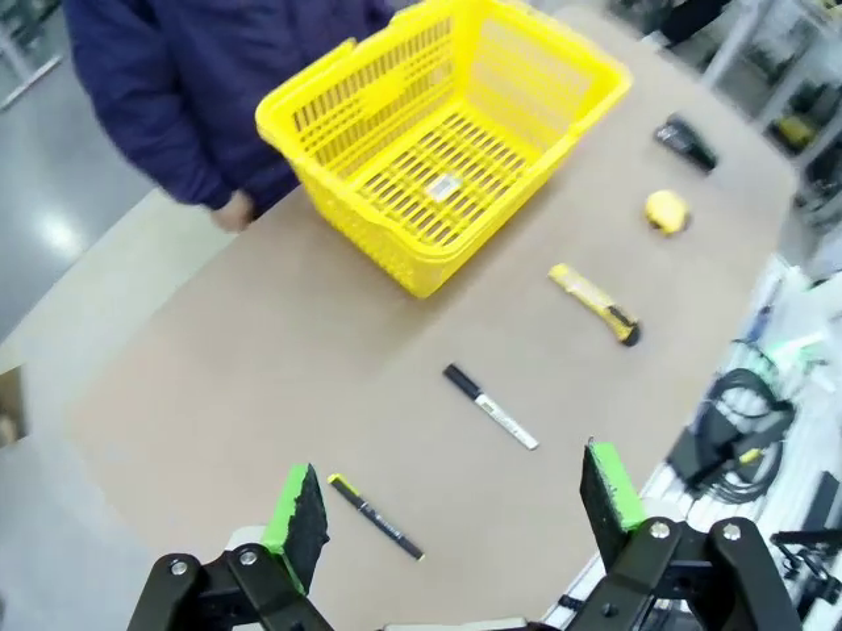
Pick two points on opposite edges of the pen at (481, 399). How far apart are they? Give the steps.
True size ≈ 13.8 cm
Endpoints: (446, 367), (535, 447)
Apparent size = sqrt((535 - 446)^2 + (447 - 367)^2) = 120 px
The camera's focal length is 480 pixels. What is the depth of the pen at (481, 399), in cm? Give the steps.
Distance from the camera = focal length * true size / apparent size = 480 * 13.8 / 120 = 55.2 cm
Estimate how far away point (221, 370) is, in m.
0.531
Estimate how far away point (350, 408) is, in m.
0.526
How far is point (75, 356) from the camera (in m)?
1.402
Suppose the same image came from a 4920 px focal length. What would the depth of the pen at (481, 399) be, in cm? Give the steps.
Distance from the camera = focal length * true size / apparent size = 4920 * 13.8 / 120 = 565.8 cm
